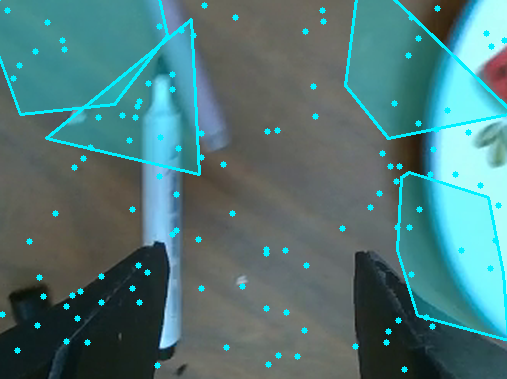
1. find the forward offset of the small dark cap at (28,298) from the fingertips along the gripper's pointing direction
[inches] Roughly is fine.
1
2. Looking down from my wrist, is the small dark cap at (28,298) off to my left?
Yes.
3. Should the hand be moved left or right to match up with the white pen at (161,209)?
left
